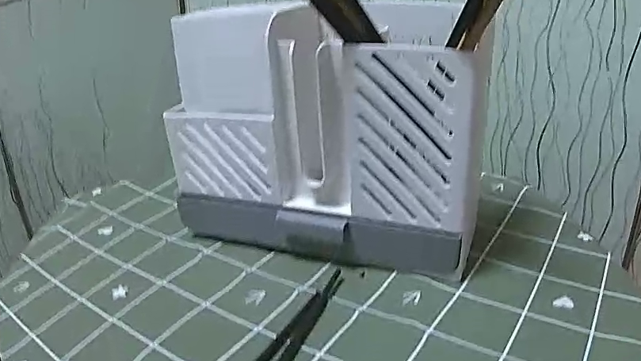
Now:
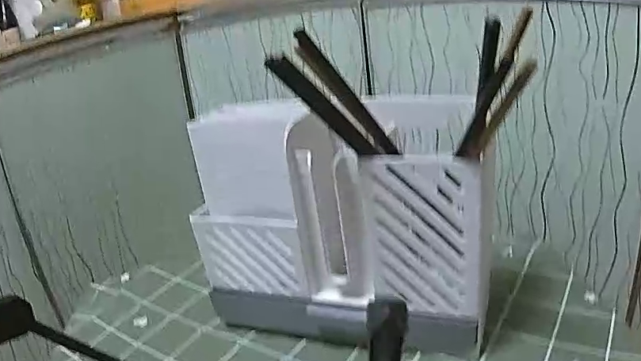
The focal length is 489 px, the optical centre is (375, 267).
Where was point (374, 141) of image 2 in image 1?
[361, 29]
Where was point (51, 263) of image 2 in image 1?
[30, 188]
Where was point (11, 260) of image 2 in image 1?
out of view
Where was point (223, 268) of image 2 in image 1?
[193, 170]
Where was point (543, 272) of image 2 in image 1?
[534, 208]
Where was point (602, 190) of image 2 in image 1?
[601, 147]
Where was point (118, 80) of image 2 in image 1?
[114, 8]
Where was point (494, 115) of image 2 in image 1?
out of view
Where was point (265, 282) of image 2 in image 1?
[236, 185]
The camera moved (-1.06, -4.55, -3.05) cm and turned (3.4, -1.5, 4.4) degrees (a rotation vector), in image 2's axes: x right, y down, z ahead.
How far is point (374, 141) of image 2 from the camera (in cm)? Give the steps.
Match in image 1: (361, 29)
Lens distortion: too large to triangulate
Depth by eye ≈ 31.1 cm
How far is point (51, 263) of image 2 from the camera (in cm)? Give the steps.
Match in image 1: (30, 188)
Lens distortion: too large to triangulate
Depth by eye ≈ 75.7 cm
